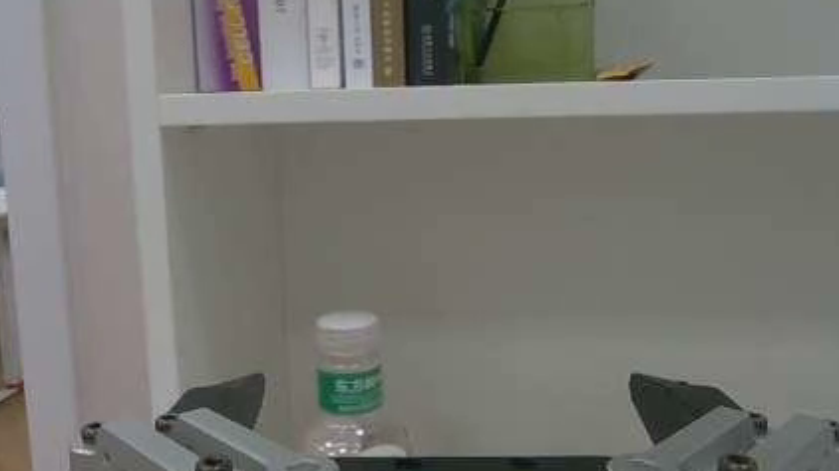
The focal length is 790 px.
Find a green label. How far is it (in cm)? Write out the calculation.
Pixel: (346, 392)
Endpoints: (319, 391), (382, 391)
Span in pixels = 382 - 319 = 63 px
Physical span ≈ 3.9 cm
Depth = focal length × physical span / span in pixels = 790 × 3.9 / 63 = 48.9 cm
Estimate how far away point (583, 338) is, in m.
0.67
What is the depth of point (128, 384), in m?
0.73
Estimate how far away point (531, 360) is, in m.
0.68
